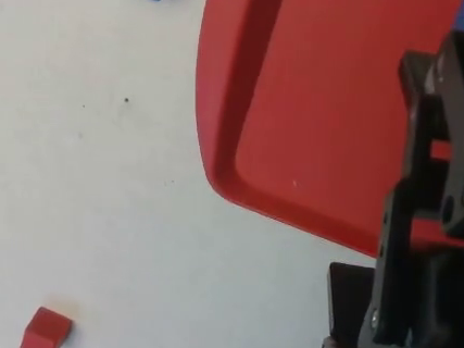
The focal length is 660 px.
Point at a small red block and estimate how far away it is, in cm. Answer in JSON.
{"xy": [47, 333], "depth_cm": 55.1}
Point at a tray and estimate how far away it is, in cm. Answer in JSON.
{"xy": [315, 98], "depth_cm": 41.1}
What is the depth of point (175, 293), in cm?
53.3
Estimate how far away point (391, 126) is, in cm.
41.4
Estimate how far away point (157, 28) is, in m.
0.40
